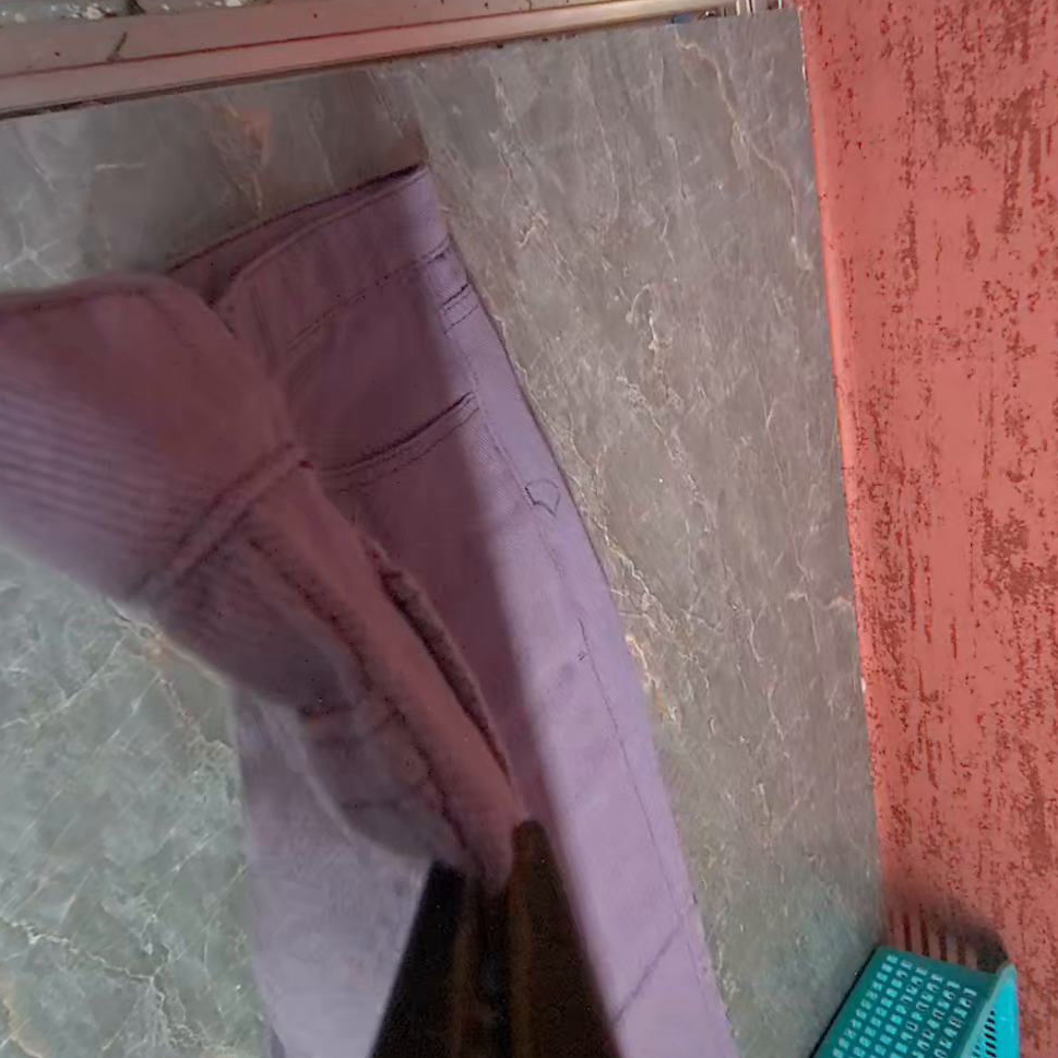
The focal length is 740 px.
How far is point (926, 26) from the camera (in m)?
0.472
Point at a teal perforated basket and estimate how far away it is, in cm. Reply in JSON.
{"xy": [923, 1042], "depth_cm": 61.7}
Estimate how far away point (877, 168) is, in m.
0.524
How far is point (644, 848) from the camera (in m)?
0.457
